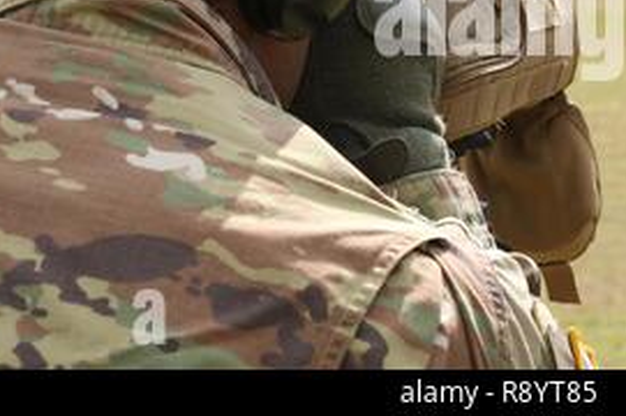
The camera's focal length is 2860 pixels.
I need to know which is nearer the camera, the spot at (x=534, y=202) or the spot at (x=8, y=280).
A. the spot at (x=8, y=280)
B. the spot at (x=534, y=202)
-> A
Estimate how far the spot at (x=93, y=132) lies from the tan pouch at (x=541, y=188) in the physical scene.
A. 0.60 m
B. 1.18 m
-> A
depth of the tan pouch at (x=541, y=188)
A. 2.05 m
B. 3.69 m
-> A
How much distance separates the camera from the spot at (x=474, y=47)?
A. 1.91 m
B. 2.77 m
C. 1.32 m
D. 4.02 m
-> A
